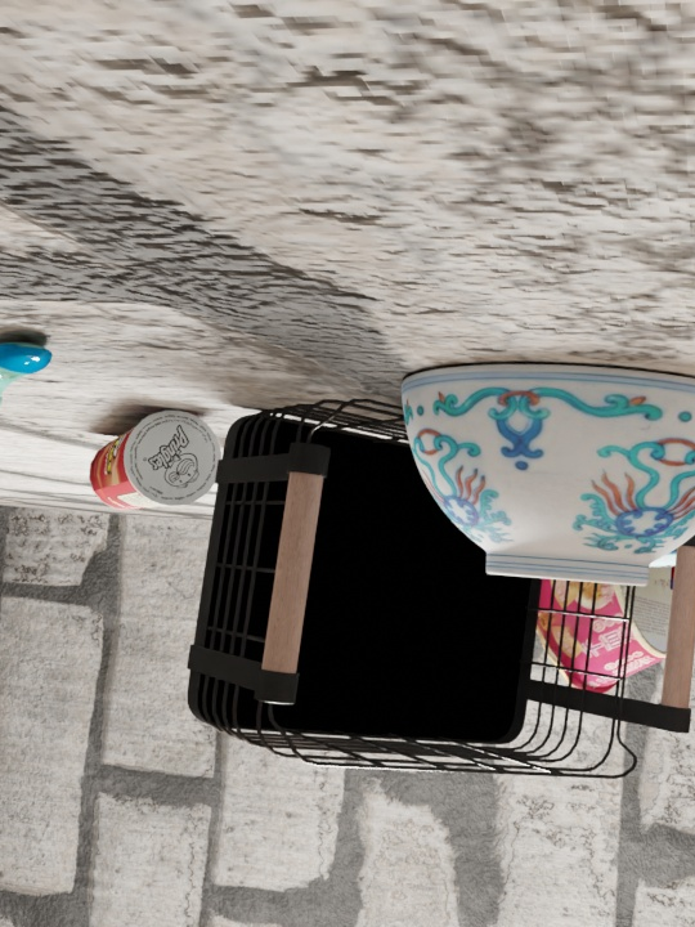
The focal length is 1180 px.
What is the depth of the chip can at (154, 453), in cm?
73.2
